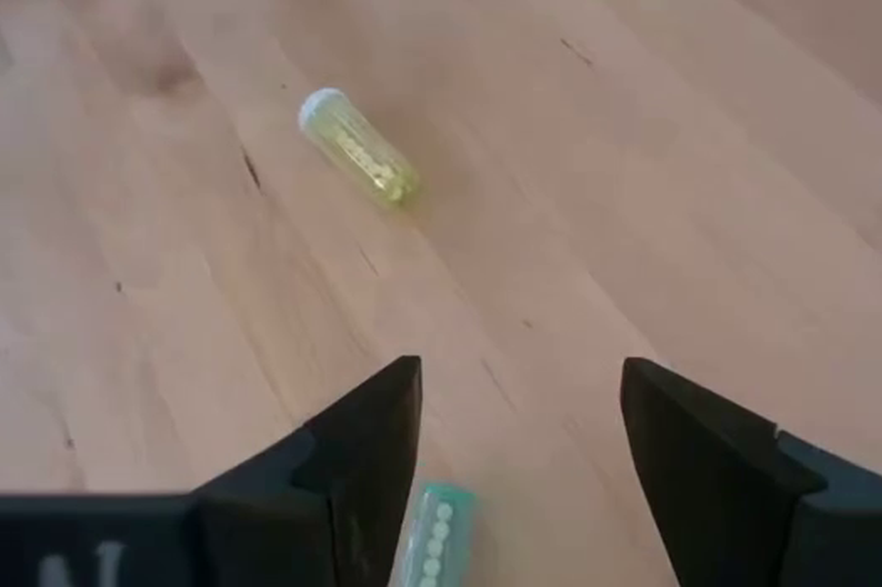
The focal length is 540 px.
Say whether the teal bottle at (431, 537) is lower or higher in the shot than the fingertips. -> lower
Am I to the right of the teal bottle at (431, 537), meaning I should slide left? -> yep
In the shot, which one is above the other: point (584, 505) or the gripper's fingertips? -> the gripper's fingertips
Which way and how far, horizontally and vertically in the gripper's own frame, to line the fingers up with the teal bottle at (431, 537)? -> left by 30 mm and down by 99 mm
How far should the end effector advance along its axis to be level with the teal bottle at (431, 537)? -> about 57 mm
